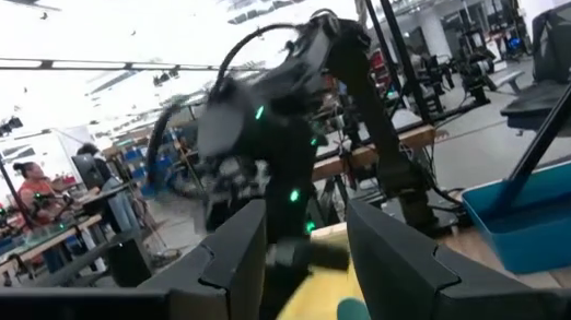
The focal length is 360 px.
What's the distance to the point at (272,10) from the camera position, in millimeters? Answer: 5210 millimeters
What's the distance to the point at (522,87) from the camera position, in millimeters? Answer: 2619 millimeters
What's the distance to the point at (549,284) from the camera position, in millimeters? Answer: 459 millimeters
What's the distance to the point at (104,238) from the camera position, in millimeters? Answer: 3901 millimeters
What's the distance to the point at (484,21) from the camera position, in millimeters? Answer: 4692 millimeters
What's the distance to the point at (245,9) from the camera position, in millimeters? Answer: 5201 millimeters
